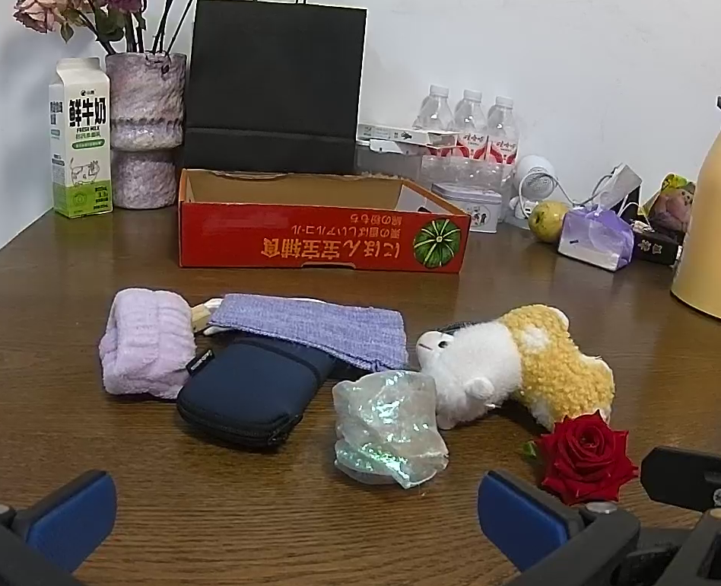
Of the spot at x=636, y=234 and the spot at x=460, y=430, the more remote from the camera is the spot at x=636, y=234.
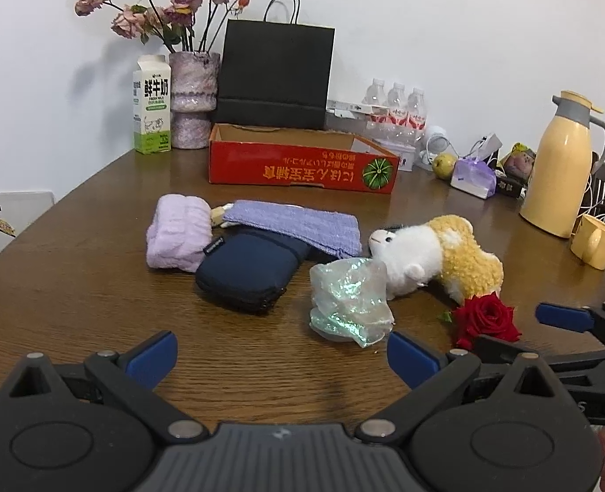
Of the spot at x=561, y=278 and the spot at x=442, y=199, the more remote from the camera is the spot at x=442, y=199.
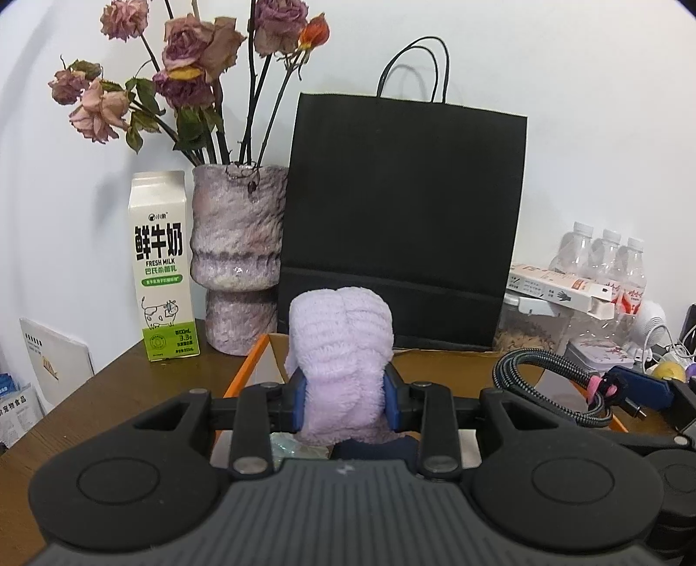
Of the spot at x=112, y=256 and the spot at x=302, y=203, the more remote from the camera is the spot at x=112, y=256.
